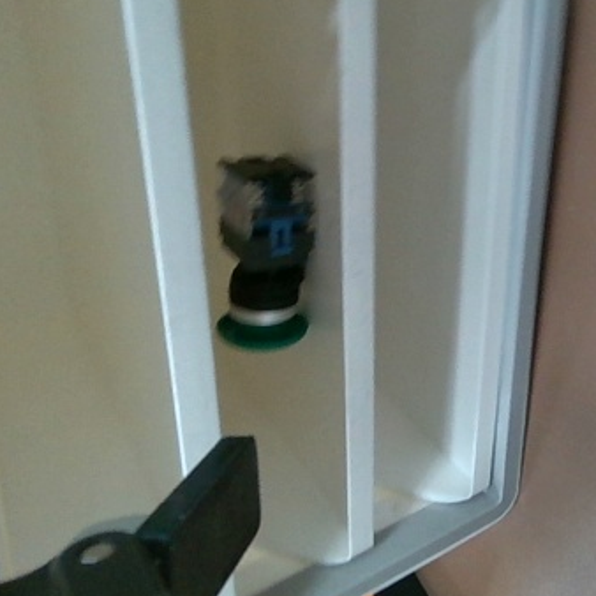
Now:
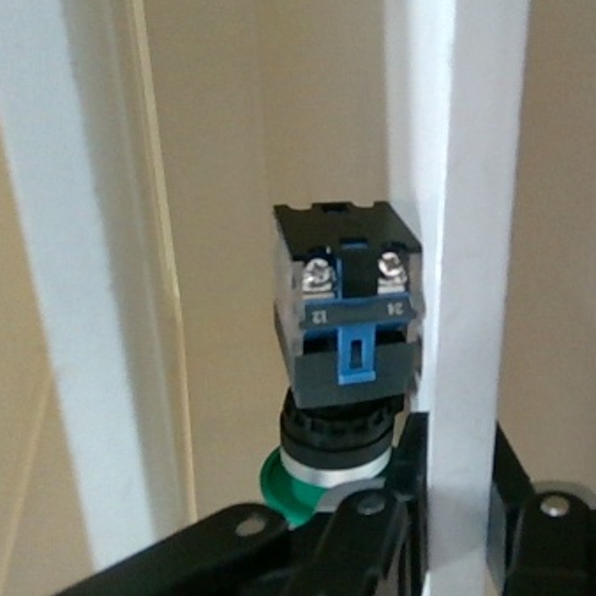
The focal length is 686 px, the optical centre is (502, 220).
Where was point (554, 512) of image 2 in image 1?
on the gripper
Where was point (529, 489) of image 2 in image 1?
on the gripper
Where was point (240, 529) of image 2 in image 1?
on the gripper
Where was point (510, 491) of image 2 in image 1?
on the gripper
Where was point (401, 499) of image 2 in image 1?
on the gripper
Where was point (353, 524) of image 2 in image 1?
on the gripper
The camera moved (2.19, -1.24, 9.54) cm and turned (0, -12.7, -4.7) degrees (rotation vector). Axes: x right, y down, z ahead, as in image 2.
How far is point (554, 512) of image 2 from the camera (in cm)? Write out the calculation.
Same point in image 1: it moves with the camera, so can't triangulate
Estimated depth ≈ 11.8 cm
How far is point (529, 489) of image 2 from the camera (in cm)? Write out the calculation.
Same point in image 1: it moves with the camera, so can't triangulate
Estimated depth ≈ 12.7 cm
